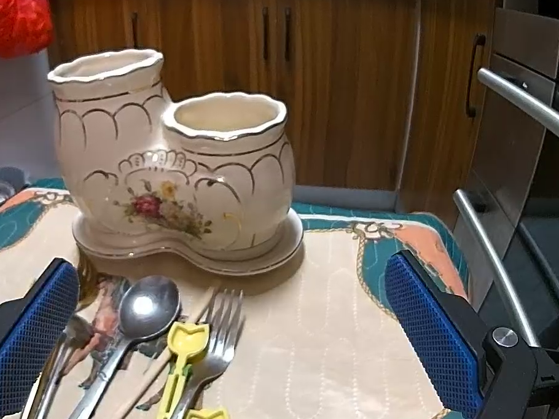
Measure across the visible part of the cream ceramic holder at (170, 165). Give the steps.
True size ≈ 15.7 cm
Edge pixels: (63, 177), (292, 150)
Apparent size = √((292 - 63)² + (177 - 150)²) = 231 px
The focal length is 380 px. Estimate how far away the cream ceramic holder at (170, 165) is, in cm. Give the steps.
Distance from the camera = focal length × true size / apparent size = 380 × 15.7 / 231 = 25.8 cm
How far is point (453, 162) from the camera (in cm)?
68.4
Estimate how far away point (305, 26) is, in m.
1.005
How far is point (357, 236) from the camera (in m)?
0.302
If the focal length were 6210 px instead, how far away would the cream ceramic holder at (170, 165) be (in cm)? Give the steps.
Distance from the camera = focal length × true size / apparent size = 6210 × 15.7 / 231 = 422.1 cm
